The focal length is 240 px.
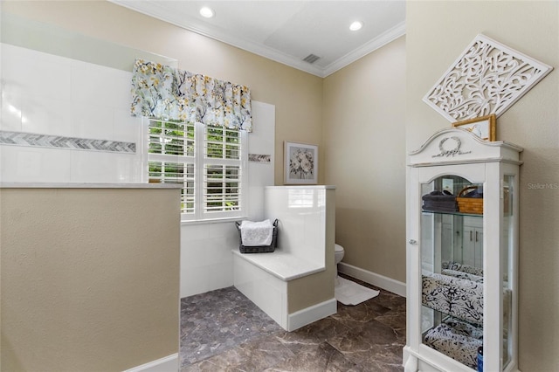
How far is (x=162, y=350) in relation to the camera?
4.63 feet

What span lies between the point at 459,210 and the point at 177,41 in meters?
2.88

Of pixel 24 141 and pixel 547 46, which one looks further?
pixel 24 141

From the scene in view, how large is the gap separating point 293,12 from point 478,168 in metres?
2.25

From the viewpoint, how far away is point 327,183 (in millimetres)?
3545

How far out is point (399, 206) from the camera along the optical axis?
2621 mm

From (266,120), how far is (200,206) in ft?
4.39

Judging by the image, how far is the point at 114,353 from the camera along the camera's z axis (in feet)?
4.21

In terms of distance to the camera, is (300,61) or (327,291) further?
(300,61)

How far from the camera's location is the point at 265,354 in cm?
166

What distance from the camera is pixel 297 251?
247 centimetres

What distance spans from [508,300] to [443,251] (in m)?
0.34

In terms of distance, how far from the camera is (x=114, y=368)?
4.22 feet

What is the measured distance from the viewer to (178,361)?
1.44m

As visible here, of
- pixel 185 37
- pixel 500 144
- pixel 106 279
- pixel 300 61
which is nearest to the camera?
pixel 500 144

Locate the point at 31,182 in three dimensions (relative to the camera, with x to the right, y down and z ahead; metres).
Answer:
(-1.15, -0.01, 1.11)

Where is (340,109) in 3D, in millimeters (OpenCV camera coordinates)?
(844, -1063, 3338)

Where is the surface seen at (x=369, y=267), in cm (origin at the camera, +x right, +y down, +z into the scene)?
(110, 99, 292)

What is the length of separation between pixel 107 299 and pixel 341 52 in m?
3.41

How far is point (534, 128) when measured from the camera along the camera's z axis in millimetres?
1177

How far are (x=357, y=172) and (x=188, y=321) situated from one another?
8.05ft

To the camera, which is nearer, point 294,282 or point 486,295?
point 486,295

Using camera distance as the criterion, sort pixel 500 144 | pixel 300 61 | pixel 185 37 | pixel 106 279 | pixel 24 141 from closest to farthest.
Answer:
pixel 500 144 → pixel 106 279 → pixel 24 141 → pixel 185 37 → pixel 300 61
